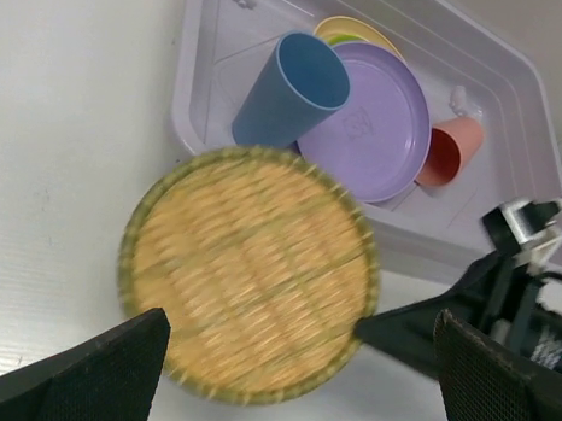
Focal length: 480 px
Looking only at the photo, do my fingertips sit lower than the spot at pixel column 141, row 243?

Yes.

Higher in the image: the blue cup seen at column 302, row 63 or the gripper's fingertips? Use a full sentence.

The blue cup seen at column 302, row 63 is higher in the image.

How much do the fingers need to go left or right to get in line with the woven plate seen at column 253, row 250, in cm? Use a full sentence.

Seen from the wrist camera, the woven plate seen at column 253, row 250 is offset from the fingertips by 3.8 cm left.

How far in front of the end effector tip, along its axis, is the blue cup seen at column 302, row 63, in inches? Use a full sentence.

Moving straight along its axis, the tool tip reaches the level of the blue cup seen at column 302, row 63 after 15.2 in.

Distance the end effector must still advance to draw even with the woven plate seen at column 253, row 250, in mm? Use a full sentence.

Projected onto the approach axis, the distance from the fingertips to the woven plate seen at column 253, row 250 comes to 130 mm.

